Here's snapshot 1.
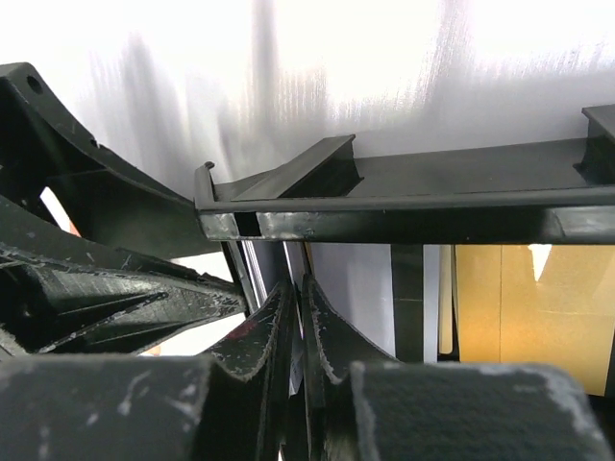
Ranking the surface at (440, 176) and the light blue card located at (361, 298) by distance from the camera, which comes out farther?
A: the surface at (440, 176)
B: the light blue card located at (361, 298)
B: the light blue card located at (361, 298)
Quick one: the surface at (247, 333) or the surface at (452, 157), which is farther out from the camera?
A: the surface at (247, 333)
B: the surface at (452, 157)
B: the surface at (452, 157)
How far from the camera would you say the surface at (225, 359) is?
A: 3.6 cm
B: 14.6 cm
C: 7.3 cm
C: 7.3 cm
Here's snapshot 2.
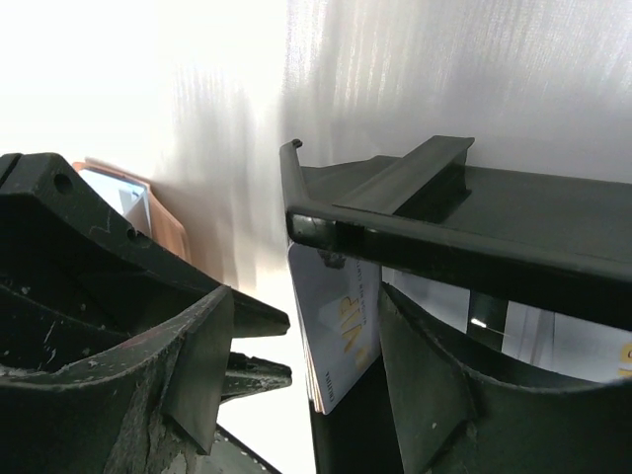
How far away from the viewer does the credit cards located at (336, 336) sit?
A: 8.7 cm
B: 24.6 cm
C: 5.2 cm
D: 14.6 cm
D: 14.6 cm
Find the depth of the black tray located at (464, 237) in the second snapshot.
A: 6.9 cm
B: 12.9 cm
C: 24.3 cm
A: 6.9 cm
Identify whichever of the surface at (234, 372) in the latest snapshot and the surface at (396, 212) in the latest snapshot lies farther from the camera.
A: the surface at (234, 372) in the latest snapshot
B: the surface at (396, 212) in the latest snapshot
A: the surface at (234, 372) in the latest snapshot
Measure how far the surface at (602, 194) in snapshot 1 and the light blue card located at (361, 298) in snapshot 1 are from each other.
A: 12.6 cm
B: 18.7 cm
A: 12.6 cm
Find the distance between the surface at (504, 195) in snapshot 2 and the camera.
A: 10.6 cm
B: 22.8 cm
A: 10.6 cm
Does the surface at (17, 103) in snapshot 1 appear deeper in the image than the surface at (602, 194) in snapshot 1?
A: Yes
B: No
A: Yes
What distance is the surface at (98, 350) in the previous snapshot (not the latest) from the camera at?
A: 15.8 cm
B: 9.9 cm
A: 15.8 cm
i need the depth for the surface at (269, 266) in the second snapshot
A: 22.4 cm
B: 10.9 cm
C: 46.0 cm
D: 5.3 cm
A: 22.4 cm
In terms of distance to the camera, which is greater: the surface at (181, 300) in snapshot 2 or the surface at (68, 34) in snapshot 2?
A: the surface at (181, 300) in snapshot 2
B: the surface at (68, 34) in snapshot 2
B: the surface at (68, 34) in snapshot 2
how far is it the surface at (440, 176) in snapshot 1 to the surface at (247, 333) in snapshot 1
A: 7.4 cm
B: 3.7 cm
A: 7.4 cm
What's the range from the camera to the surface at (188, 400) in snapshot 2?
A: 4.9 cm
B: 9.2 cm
B: 9.2 cm
